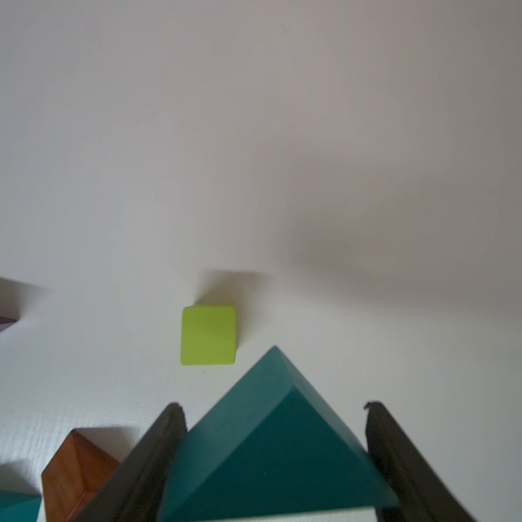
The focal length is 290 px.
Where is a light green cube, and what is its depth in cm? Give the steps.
Location: (209, 323)
Edges: (182, 335), (236, 335)
Apparent size = 236 - 182 = 54 px
Actual size ≈ 3.1 cm
Distance from the camera = focal length * actual size / apparent size = 290 * 3.1 / 54 = 16.6 cm
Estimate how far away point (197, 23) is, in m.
0.220
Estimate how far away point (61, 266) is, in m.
0.189
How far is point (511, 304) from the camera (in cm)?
22.5
